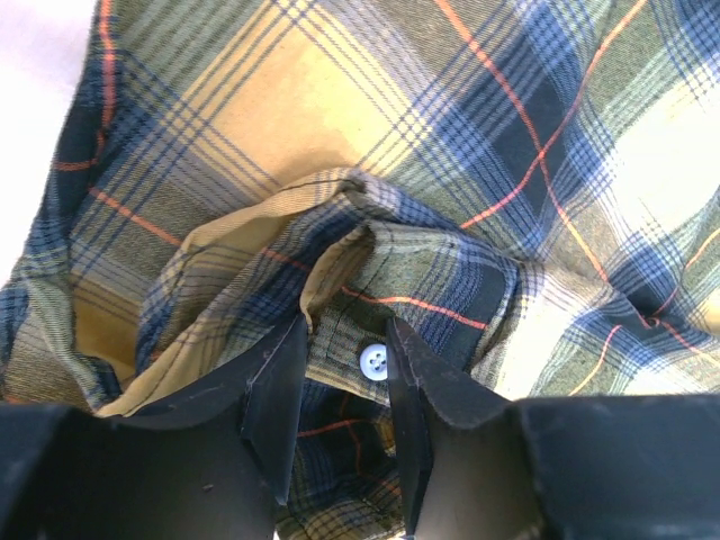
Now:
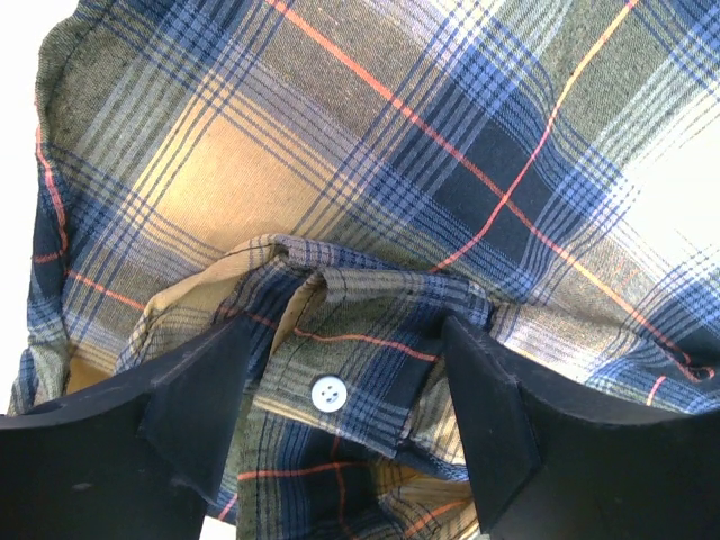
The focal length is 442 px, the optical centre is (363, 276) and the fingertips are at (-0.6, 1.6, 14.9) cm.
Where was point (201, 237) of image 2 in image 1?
[259, 162]
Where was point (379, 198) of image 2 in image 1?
[445, 139]
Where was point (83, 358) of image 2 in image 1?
[82, 298]
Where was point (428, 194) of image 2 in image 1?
[488, 140]
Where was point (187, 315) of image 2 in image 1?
[222, 255]
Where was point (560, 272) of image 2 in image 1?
[557, 231]
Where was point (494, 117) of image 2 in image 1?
[549, 74]
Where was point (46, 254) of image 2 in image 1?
[76, 161]
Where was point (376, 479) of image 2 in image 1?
[380, 435]
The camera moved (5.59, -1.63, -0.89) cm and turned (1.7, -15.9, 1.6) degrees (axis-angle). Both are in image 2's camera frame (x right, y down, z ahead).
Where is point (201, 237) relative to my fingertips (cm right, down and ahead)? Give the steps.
Match in image 1: (259, 162)
Lens distortion: small
Corrected for the turn = (259, 162) rotated by (-1.7, 15.9, -1.6) degrees = (381, 180)
Shift in x = 381 − 201 = 180 px
Pixels from centre = 381 − 363 = 18 px
Depth = (focal length × move right − pixels from centre × move ahead) ÷ shift = (442 × 5.59 − 18 × (-0.89)) ÷ 180 = (2470.78 − (-16.02)) ÷ 180 = 2486.8 ÷ 180 = 13.8 cm
Right of the camera = (x − centre x) × depth ÷ focal length = (201 − 363) × 13.8 ÷ 442 = -5.1 cm
Down from the camera = (y − centre y) × depth ÷ focal length = (237 − 276) × 13.8 ÷ 442 = -1.2 cm
From the fingertips = (right, down, depth) − fingertips = (-5.1, -1.2, 13.8) − (-0.6, 1.6, 14.9) = (-4.5, -2.8, -1.1) cm
Between the fingers? no
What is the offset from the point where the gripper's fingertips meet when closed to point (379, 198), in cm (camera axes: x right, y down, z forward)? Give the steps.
Match in image 1: (445, 139)
Lens distortion: small
Corrected for the turn = (445, 139) rotated by (-1.7, 15.9, -1.6) degrees = (577, 137)
Shift in x = 577 − 379 = 198 px
Pixels from centre = 577 − 363 = 214 px
Depth = (focal length × move right − pixels from centre × move ahead) ÷ shift = (442 × 5.59 − 214 × (-0.89)) ÷ 198 = (2470.78 − (-190.46)) ÷ 198 = 2661.24 ÷ 198 = 13.4 cm
Right of the camera = (x − centre x) × depth ÷ focal length = (379 − 363) × 13.4 ÷ 442 = 0.5 cm
Down from the camera = (y − centre y) × depth ÷ focal length = (198 − 276) × 13.4 ÷ 442 = -2.4 cm
From the fingertips = (right, down, depth) − fingertips = (0.5, -2.4, 13.4) − (-0.6, 1.6, 14.9) = (1.1, -4.0, -1.5) cm
Between the fingers? no
